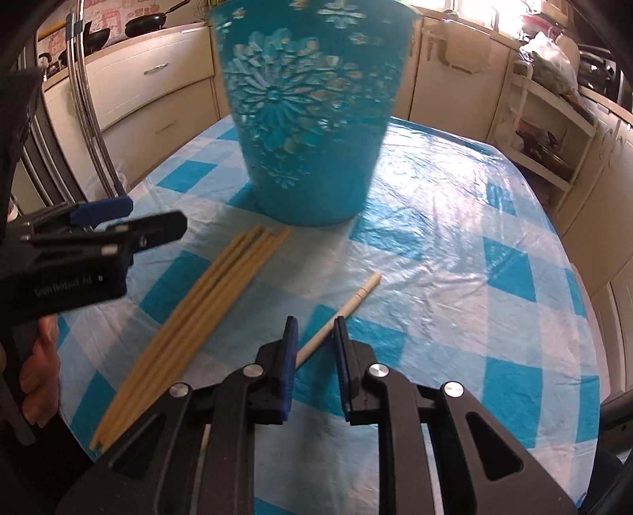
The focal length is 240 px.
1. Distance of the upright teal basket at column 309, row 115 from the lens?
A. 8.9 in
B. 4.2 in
B.
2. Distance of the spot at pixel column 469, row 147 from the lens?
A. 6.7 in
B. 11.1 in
B.
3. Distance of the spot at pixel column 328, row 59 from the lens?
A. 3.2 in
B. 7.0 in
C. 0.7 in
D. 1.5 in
A.
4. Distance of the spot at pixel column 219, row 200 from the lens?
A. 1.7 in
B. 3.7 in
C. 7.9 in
C.
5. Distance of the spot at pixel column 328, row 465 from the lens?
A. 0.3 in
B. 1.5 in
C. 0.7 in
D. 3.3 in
D.
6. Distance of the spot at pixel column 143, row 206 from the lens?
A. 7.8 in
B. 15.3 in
A.
